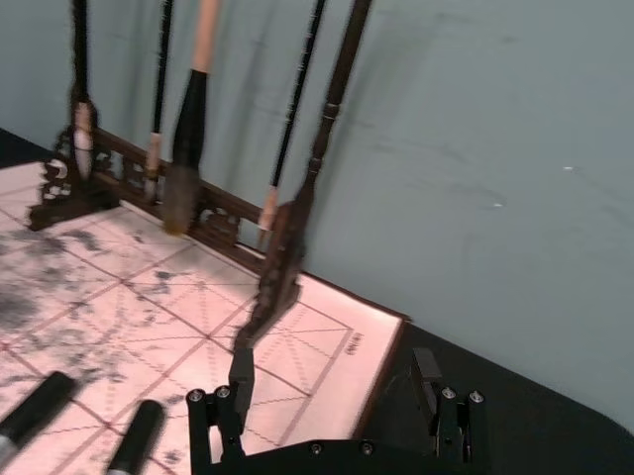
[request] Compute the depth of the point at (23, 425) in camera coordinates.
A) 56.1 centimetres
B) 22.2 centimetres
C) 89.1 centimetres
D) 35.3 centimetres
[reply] B
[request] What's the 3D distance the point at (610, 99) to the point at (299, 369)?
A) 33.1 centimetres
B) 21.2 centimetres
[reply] A
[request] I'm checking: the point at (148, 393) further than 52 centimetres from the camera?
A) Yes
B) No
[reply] B
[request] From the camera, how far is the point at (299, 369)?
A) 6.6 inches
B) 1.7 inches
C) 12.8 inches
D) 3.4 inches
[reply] C
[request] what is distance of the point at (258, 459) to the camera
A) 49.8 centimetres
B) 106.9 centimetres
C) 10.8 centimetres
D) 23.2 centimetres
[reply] C
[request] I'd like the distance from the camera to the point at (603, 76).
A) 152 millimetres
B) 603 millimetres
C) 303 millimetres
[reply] C
